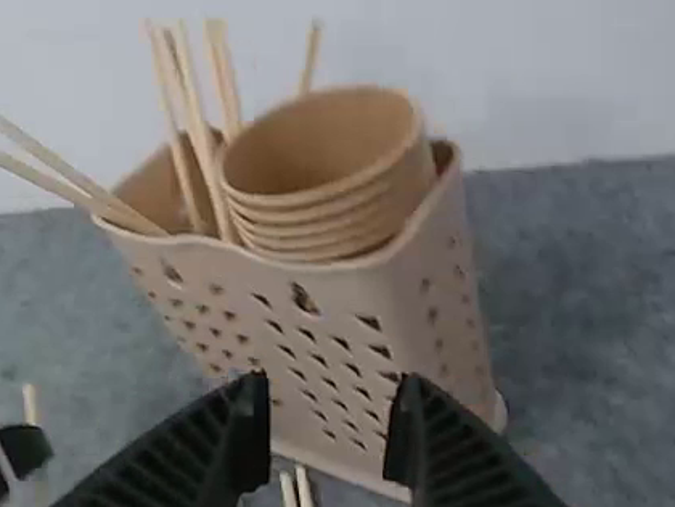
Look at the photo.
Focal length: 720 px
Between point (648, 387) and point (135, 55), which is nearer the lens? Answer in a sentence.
Point (648, 387) is closer.
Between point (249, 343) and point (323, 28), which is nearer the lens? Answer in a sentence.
Point (249, 343) is closer.
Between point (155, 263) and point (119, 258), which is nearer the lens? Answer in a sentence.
Point (155, 263) is closer.
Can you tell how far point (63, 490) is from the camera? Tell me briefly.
38.7 cm or so.
